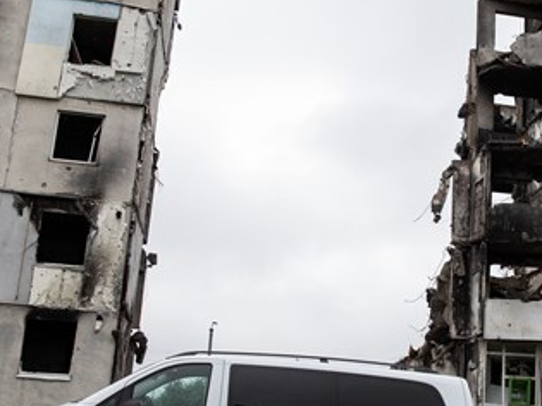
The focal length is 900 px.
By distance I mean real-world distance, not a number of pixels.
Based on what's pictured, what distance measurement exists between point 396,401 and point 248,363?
1.81 metres

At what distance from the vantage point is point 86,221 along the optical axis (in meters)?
27.5

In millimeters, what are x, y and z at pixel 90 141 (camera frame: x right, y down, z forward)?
(-5499, -1884, 28718)

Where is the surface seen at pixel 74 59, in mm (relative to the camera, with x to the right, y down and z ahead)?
(-6030, -4473, 29042)

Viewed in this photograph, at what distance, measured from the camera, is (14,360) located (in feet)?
83.9

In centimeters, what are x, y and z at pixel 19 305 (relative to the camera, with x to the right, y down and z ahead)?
(-685, 283, 2598)

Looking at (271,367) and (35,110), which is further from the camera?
(35,110)

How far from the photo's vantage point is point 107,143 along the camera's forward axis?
90.2 feet

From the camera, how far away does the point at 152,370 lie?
10.7 metres

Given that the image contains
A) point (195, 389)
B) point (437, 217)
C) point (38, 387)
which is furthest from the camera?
point (437, 217)

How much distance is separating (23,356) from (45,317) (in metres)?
1.30

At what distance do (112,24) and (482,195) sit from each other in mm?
12846

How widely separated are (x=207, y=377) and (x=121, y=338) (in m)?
17.0

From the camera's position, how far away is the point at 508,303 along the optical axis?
26.7 metres

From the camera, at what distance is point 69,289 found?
2618 cm

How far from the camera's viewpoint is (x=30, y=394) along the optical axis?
2542 centimetres

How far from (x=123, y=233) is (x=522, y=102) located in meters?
17.6

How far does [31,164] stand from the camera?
89.3ft

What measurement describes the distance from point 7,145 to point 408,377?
19291 millimetres

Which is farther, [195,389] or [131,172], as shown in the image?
[131,172]

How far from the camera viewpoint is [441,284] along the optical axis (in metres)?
30.4

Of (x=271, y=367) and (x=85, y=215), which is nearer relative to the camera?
(x=271, y=367)

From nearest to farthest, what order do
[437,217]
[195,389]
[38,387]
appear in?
1. [195,389]
2. [38,387]
3. [437,217]
